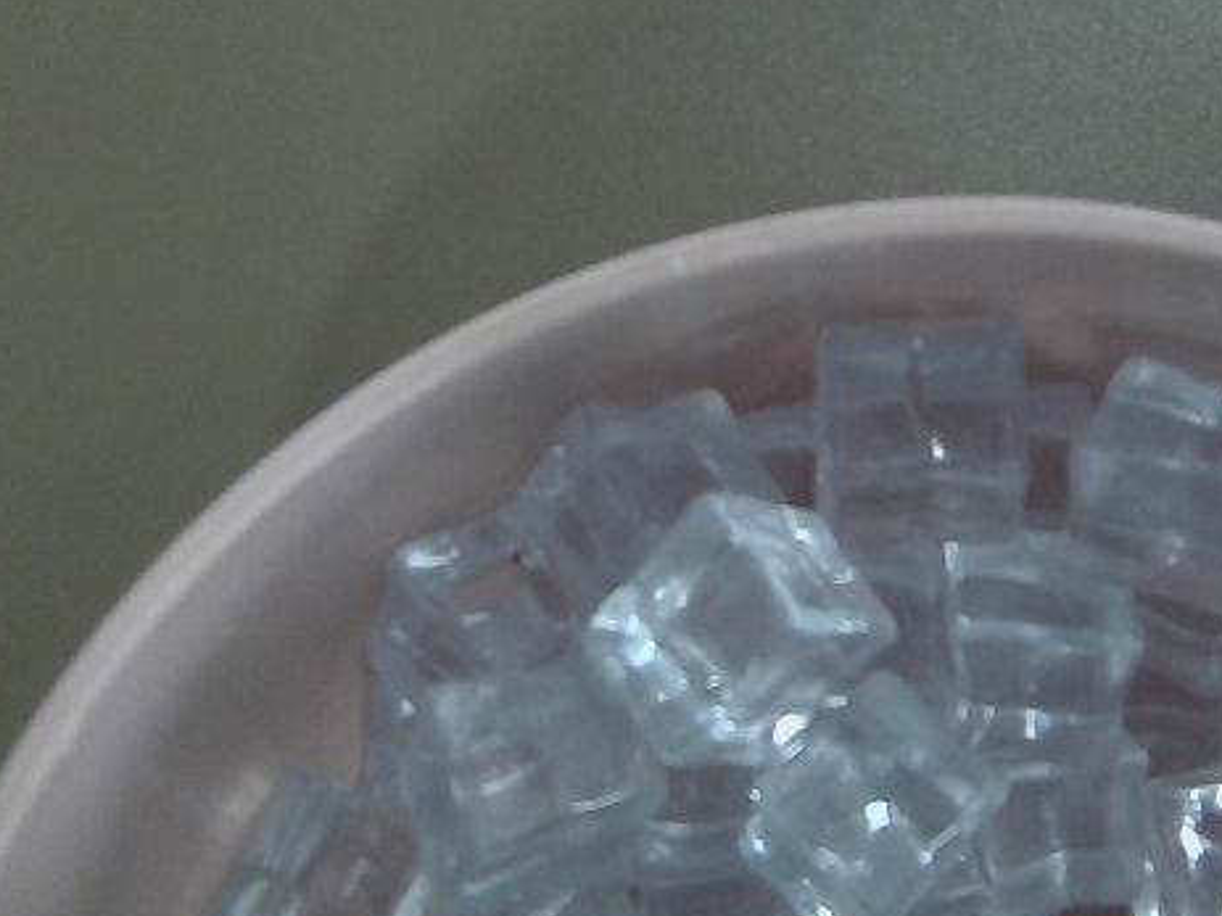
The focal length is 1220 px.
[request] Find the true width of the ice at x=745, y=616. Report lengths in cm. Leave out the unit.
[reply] 3.0
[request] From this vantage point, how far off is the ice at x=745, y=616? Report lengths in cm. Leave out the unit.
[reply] 13.5
